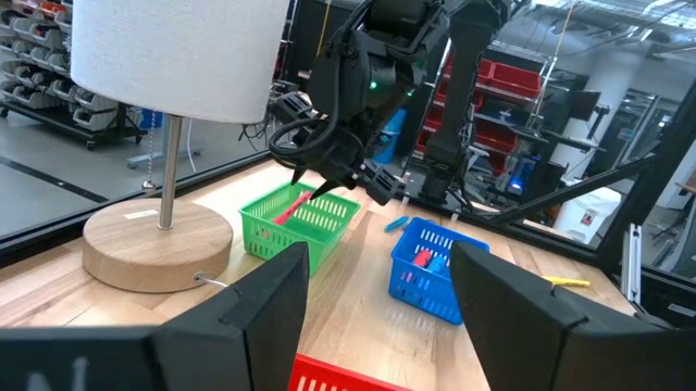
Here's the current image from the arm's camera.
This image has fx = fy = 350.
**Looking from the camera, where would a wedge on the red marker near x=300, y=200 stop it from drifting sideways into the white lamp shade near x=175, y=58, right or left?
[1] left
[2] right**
1

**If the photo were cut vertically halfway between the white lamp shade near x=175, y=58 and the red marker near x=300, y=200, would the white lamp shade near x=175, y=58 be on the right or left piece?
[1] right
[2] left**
2

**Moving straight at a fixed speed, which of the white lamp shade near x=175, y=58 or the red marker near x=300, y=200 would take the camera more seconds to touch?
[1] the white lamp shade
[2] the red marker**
2

